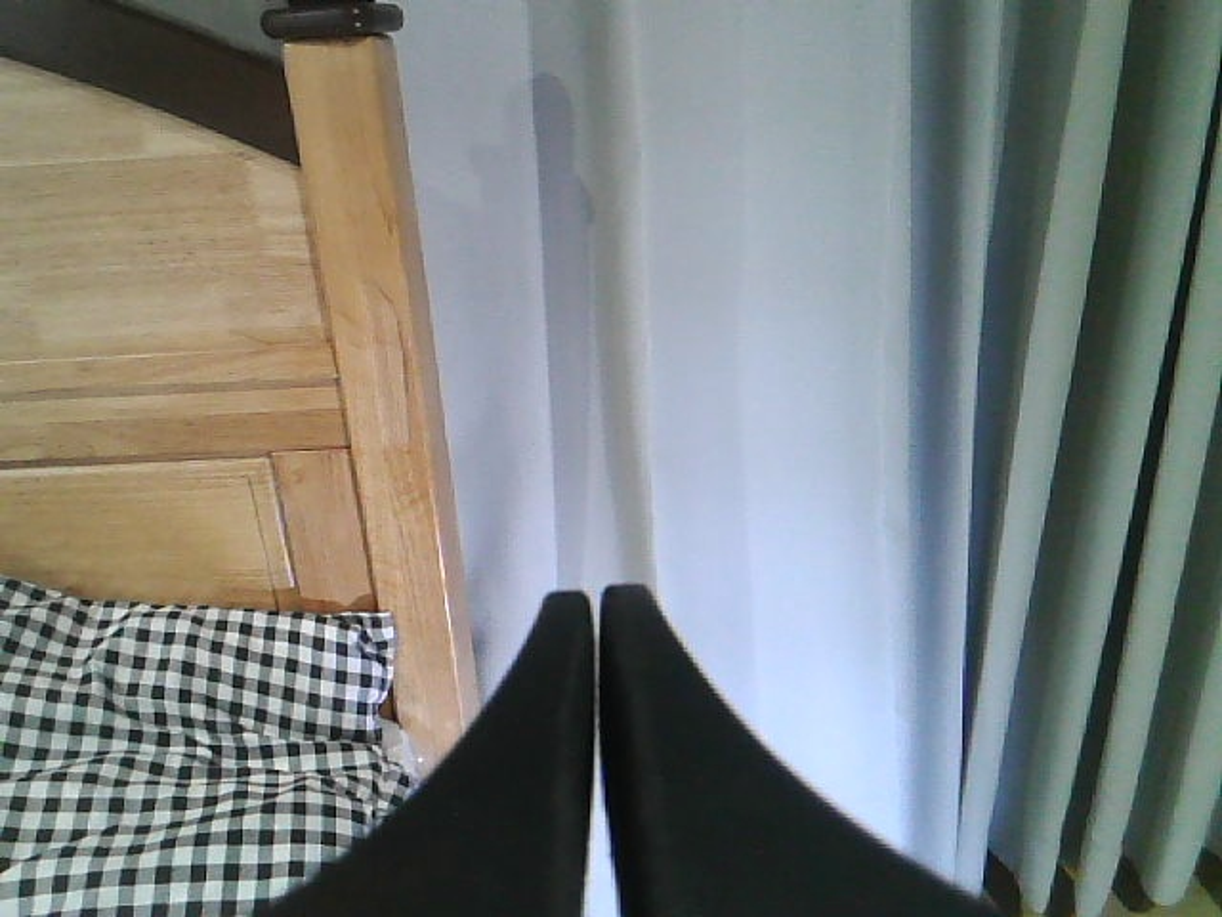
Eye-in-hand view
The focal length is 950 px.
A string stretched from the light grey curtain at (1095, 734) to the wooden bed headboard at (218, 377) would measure 963 millimetres.
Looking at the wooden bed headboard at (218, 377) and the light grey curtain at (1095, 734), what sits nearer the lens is the wooden bed headboard.
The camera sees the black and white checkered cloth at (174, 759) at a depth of 695 millimetres.
